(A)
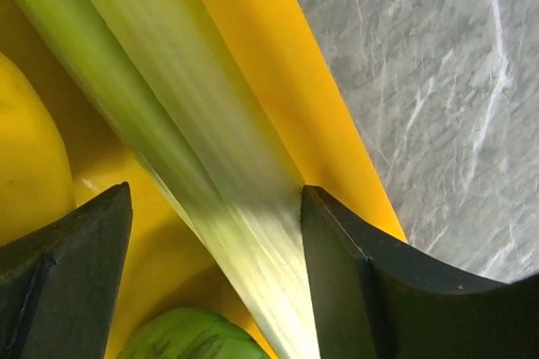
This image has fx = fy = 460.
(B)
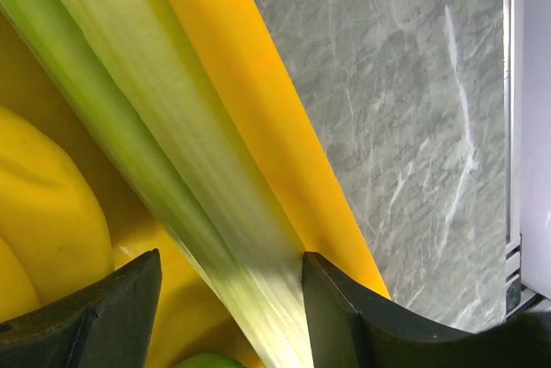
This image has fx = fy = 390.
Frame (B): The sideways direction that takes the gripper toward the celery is left.
